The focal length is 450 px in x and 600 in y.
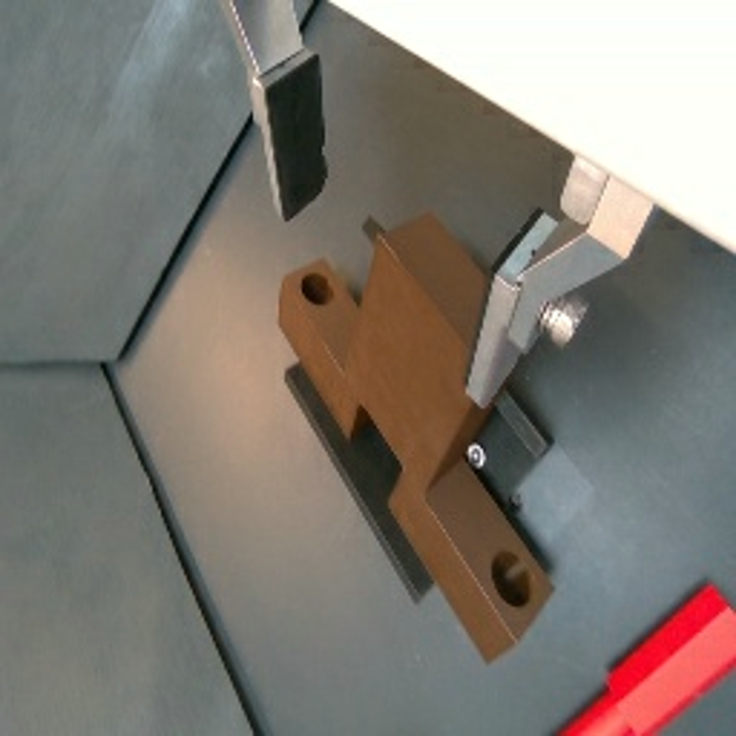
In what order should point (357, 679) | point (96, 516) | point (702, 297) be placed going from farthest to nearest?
point (96, 516)
point (357, 679)
point (702, 297)

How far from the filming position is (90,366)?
1.271 ft

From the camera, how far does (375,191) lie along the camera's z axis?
285 mm

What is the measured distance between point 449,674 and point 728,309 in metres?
0.192

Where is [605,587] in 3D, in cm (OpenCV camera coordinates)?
(11.8, 8.0, 21.4)

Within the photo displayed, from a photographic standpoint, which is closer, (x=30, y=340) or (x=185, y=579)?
(x=185, y=579)

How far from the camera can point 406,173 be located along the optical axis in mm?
276

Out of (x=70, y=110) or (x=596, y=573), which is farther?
(x=70, y=110)

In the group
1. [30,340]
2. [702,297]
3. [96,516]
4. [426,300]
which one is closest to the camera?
[426,300]

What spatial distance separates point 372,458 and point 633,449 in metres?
0.129

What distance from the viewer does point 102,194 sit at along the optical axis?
0.336 meters

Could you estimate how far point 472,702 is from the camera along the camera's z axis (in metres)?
0.237

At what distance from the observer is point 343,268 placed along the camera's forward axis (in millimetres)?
292

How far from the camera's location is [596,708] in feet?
0.661

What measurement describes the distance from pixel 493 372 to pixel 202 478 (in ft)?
0.867

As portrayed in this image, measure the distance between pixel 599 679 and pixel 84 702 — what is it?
30.1cm

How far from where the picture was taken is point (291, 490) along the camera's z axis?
11.74 inches

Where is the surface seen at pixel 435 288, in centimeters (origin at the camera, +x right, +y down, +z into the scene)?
(2.8, -2.2, 16.8)

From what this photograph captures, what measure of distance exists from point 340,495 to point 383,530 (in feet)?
0.193

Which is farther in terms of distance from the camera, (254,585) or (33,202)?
(33,202)

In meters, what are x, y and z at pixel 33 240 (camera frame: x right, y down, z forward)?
(-0.251, -0.074, 0.342)

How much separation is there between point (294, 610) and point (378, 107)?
0.250 meters

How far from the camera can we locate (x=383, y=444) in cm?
25.3
